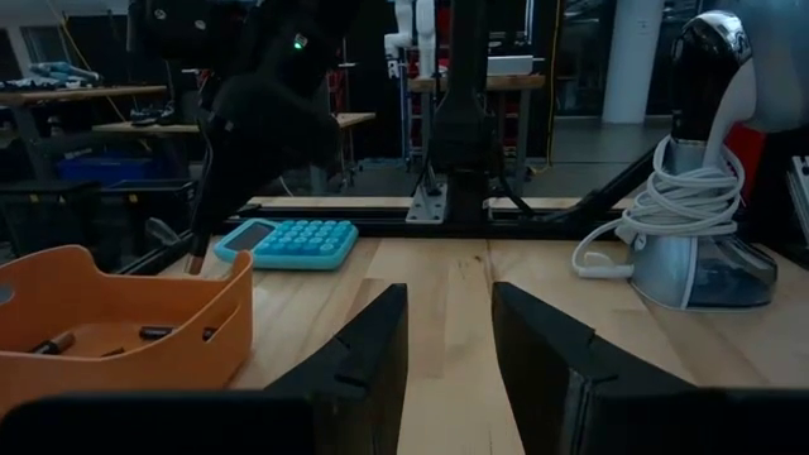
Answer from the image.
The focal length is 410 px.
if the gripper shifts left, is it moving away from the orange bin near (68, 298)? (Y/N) N
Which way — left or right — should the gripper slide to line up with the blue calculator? left
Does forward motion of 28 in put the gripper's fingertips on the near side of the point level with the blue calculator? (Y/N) N
